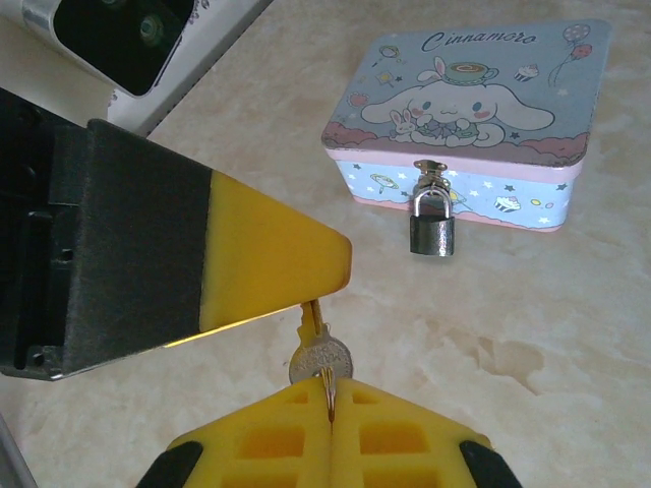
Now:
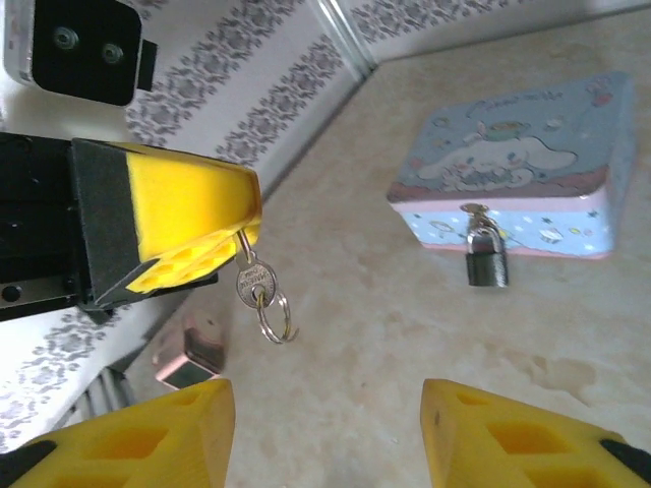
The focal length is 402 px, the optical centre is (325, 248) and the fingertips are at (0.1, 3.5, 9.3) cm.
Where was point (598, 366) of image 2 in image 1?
[546, 351]
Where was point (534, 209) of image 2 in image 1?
[501, 175]
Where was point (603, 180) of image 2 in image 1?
[584, 150]
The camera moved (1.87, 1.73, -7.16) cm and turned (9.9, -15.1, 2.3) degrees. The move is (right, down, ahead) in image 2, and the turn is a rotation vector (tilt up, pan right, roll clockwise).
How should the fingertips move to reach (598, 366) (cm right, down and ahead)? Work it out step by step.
In image 1: (546, 351)
Lens distortion: small
Without the rotation = (546, 351) rotated by (-9.9, 15.1, -2.3) degrees = (744, 449)
Shift in x = 744 - 598 = 146 px
Pixels from centre = 744 - 325 = 419 px
Depth = (focal length * move right - pixels from centre * move ahead) / shift = (402 * 1.87 - 419 * (-7.16)) / 146 = (751.74 - (-3000.04)) / 146 = 3751.78 / 146 = 25.7 cm
Right of the camera ~ 17.7 cm
Down from the camera ~ 7.7 cm
Offset = (right, down, depth) - fingertips = (17.7, 7.7, 25.7) - (0.1, 3.5, 9.3) = (17.6, 4.2, 16.4) cm
Would the fingertips close on that exact spot? no
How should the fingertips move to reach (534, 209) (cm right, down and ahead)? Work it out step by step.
In image 1: (501, 175)
Lens distortion: small
Without the rotation = (501, 175) rotated by (-9.9, 15.1, -2.3) degrees = (640, 229)
Shift in x = 640 - 534 = 106 px
Pixels from centre = 640 - 325 = 315 px
Depth = (focal length * move right - pixels from centre * move ahead) / shift = (402 * 1.87 - 315 * (-7.16)) / 106 = (751.74 - (-2255.4)) / 106 = 3007.14 / 106 = 28.4 cm
Right of the camera = (x - centre x) * depth / focal length = (534 - 325) * 28.4 / 402 = 14.8 cm
Down from the camera = (y - centre y) * depth / focal length = (209 - 248) * 28.4 / 402 = -2.8 cm
Offset = (right, down, depth) - fingertips = (14.8, -2.8, 28.4) - (0.1, 3.5, 9.3) = (14.7, -6.3, 19.1) cm
Would the fingertips close on that exact spot? no
